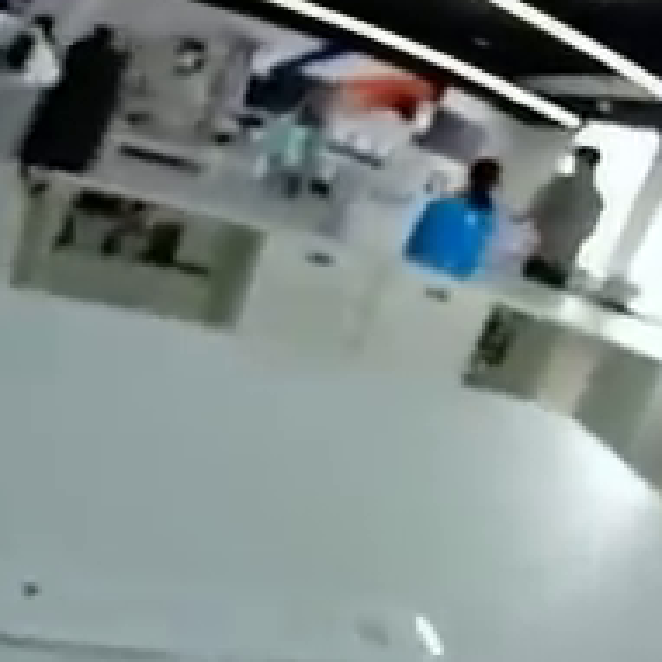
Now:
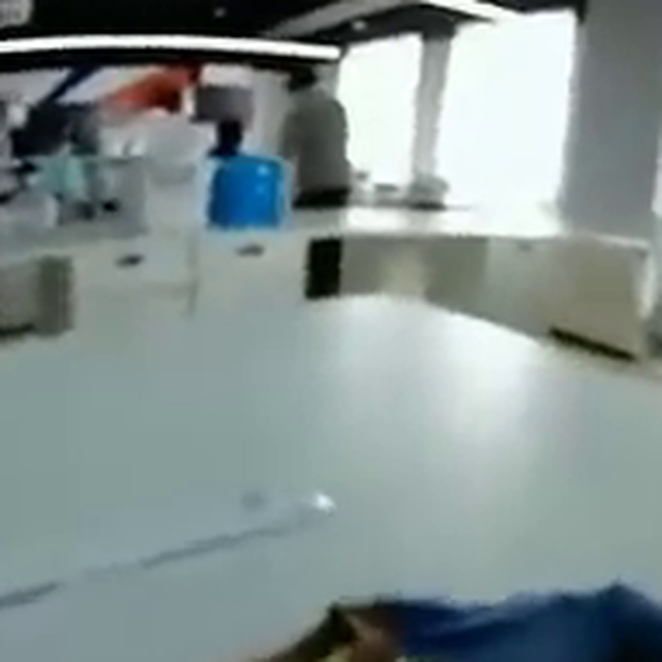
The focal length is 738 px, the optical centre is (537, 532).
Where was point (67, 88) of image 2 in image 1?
[315, 59]
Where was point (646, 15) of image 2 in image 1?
out of view
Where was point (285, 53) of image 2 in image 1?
[528, 105]
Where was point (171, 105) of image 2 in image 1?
[405, 113]
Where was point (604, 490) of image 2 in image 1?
out of view
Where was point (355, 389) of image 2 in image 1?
[501, 522]
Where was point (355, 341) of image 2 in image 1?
[513, 458]
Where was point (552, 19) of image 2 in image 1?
out of view
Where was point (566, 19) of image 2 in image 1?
out of view
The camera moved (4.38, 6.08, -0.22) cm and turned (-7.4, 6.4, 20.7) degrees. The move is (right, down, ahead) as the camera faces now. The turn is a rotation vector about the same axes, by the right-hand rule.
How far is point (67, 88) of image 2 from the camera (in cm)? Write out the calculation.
Same point in image 1: (315, 59)
Lens distortion: too large to triangulate
Depth ≈ 426.1 cm
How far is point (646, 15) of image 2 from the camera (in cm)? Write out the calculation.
Same point in image 1: out of view, so can't triangulate
Depth ≈ 329.8 cm
